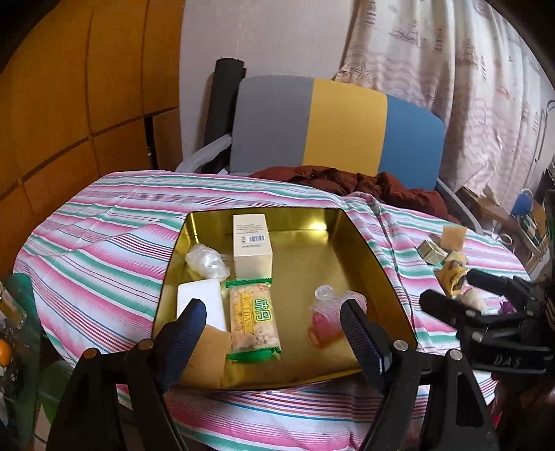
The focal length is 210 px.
From the look of it, the spot at pixel (420, 330) is 23.3 cm from the camera.
From the spot at pixel (391, 345) to the spot at pixel (276, 303) it is 21.3 cm.
The spot at pixel (353, 266) lies at roughly 32.8 cm from the camera.
Seen from the camera, the spot at pixel (276, 303) lies at a depth of 27.7 cm.
Out of the spot at pixel (391, 345) and the spot at pixel (229, 245), closest to the camera is the spot at pixel (391, 345).
